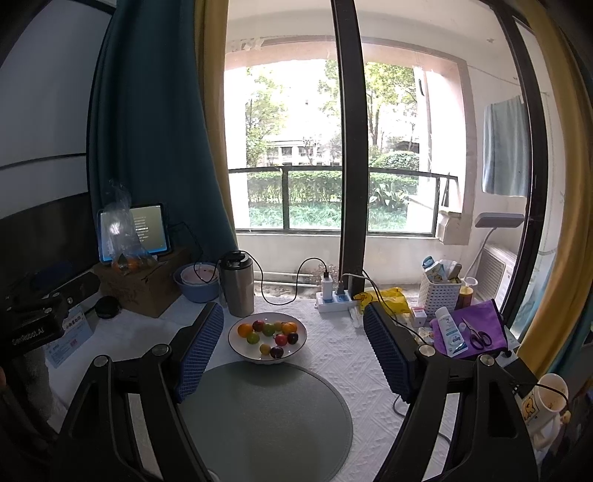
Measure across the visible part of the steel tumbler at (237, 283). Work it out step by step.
Physical span ≈ 8.8 cm
Edge pixels: (220, 285), (254, 283)
Apparent span = √((254 − 220)² + (285 − 283)²) = 34 px
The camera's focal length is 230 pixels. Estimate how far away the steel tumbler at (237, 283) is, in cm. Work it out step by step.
Depth = focal length × physical span / apparent span = 230 × 8.8 / 34 = 59.5 cm
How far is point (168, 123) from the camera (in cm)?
57.6
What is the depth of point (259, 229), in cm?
226.0
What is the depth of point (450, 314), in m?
0.447
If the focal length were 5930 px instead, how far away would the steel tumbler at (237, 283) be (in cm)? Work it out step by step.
Depth = focal length × physical span / apparent span = 5930 × 8.8 / 34 = 1534.8 cm
